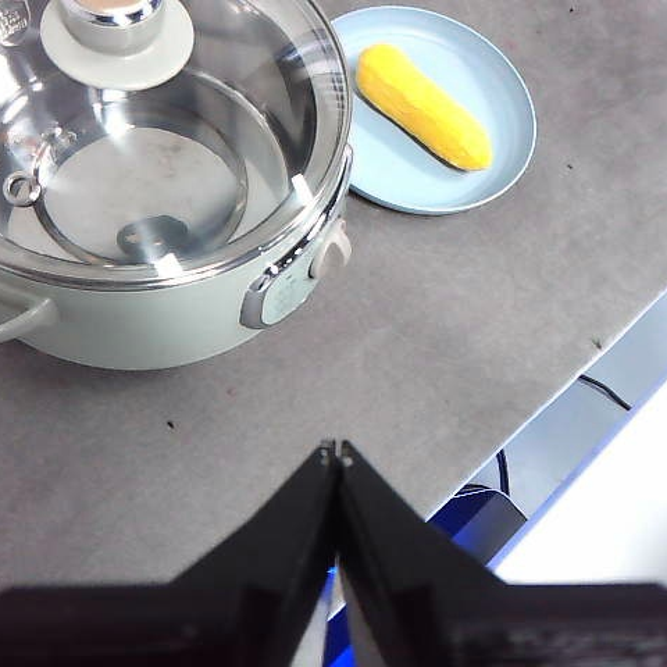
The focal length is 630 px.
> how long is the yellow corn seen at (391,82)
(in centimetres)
13.1 centimetres
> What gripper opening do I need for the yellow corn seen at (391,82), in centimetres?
4.0 centimetres
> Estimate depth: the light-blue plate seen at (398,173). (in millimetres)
496 millimetres
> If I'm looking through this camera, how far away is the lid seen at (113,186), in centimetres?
42.9 centimetres
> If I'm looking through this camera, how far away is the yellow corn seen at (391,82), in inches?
19.4 inches
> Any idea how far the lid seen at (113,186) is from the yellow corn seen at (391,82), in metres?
0.225 metres
